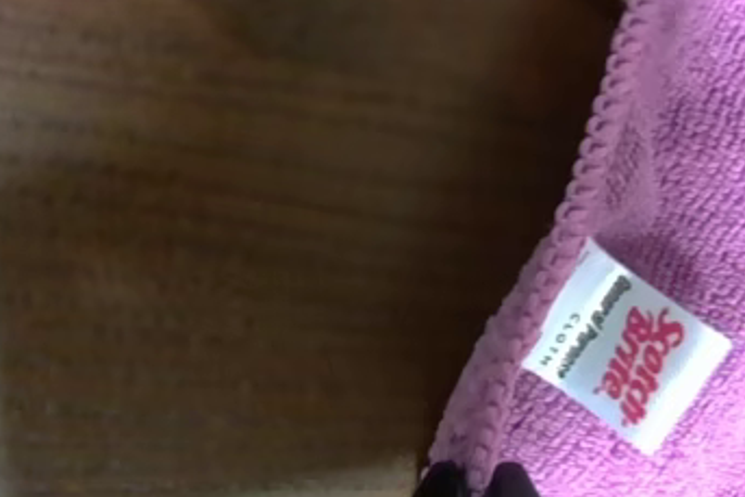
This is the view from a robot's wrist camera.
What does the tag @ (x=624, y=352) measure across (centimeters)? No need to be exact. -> ~2 centimeters.
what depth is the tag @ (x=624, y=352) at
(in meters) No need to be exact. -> ~0.10 meters.
